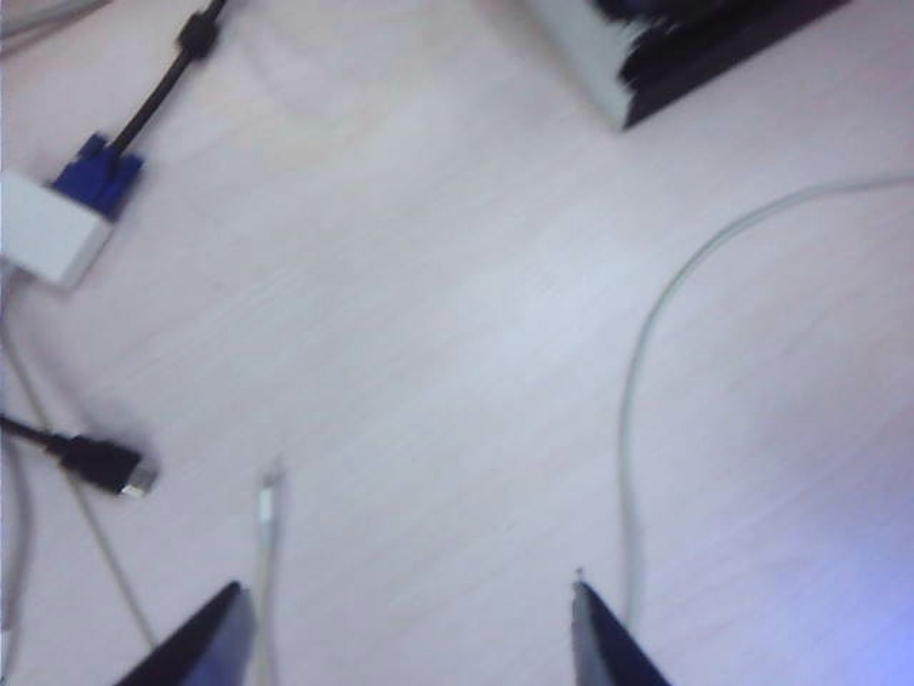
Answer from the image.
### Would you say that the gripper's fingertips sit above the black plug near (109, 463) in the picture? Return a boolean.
False

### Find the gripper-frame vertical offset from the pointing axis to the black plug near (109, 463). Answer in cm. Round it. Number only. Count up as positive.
-11

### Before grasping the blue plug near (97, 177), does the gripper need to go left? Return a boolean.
True

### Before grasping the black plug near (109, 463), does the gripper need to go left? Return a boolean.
True

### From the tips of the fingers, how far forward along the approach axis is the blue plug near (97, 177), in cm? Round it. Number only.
26

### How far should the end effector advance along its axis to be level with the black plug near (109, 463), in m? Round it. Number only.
0.17

